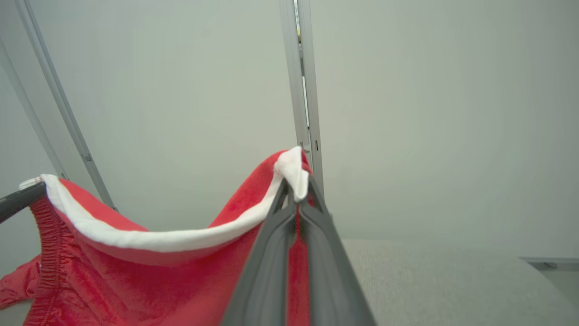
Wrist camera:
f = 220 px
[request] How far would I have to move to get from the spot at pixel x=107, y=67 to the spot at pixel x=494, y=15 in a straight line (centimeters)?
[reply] approx. 110.7 centimeters
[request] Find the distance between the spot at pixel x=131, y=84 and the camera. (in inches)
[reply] approx. 28.7 inches
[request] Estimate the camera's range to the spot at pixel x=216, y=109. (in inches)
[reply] approx. 27.5 inches
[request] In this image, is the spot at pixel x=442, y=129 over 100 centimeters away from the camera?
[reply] no
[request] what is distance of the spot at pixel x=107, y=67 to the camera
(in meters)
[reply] approx. 0.723 meters
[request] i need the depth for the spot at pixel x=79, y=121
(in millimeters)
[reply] approx. 854 millimeters
